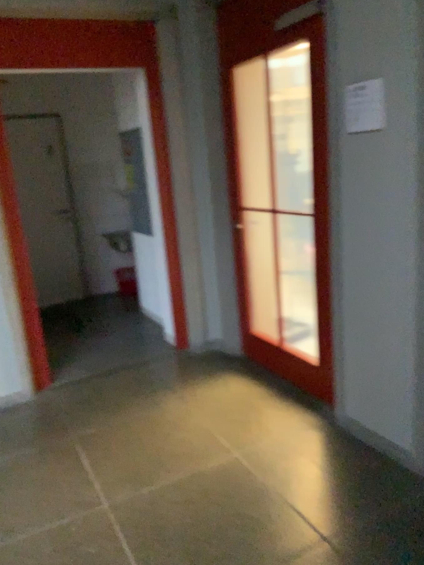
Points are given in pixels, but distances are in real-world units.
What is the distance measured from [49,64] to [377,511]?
305 cm

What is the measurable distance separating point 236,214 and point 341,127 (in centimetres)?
127

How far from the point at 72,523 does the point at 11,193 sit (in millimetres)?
2030

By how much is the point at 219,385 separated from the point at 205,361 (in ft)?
1.45

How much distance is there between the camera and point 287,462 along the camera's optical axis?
2.41 metres

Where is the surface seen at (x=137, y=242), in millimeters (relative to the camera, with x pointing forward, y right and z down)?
(4752, -695, -375)

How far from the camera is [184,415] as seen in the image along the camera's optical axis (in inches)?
116

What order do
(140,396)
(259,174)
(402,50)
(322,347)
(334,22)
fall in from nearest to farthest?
1. (402,50)
2. (334,22)
3. (322,347)
4. (140,396)
5. (259,174)

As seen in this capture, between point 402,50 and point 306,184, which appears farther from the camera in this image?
point 306,184

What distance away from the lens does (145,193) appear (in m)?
4.29

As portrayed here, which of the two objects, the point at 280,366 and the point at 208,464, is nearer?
the point at 208,464

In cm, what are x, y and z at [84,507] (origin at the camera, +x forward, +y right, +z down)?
(223, -56, 99)

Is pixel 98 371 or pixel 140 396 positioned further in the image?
pixel 98 371

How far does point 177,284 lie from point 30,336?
1.11 m

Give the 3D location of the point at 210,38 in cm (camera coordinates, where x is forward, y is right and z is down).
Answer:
(335, -1, -162)

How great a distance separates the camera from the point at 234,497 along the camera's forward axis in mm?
2204

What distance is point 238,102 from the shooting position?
10.9 ft

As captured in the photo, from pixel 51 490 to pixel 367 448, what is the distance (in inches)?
60.4

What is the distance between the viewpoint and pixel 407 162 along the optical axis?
203cm

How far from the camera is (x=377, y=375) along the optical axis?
2418 millimetres

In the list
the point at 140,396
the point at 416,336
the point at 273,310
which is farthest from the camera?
the point at 273,310

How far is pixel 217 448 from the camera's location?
2583 millimetres

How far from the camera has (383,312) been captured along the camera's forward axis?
230 cm
